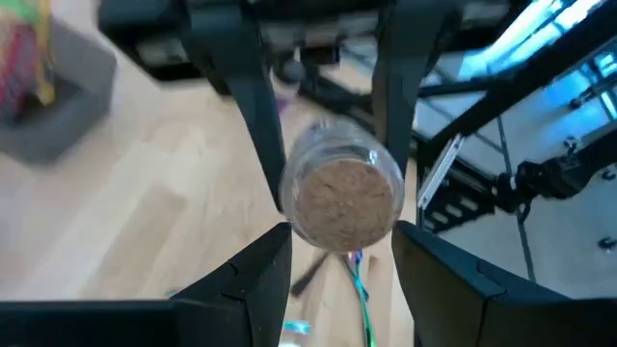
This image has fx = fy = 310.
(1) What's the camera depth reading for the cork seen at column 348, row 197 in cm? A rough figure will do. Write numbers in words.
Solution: Nine centimetres.
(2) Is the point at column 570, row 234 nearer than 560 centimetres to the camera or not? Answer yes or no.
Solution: Yes.
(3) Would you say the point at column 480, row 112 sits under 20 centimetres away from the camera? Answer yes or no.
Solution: No.
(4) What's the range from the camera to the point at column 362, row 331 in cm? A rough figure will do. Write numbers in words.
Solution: Forty-two centimetres.
